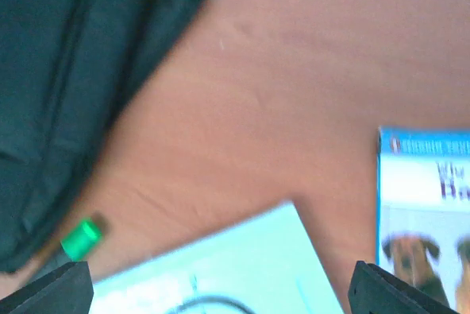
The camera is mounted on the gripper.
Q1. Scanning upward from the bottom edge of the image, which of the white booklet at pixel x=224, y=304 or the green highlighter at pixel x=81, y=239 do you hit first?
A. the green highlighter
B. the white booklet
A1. B

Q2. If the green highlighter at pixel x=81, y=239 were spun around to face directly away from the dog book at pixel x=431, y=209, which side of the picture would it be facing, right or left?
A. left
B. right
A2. A

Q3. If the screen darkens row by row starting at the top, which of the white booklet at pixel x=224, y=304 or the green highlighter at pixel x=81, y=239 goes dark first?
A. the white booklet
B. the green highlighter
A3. B

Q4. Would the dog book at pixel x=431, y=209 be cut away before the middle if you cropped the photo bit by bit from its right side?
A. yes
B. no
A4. A

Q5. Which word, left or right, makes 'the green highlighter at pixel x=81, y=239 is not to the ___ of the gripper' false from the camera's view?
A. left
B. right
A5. A

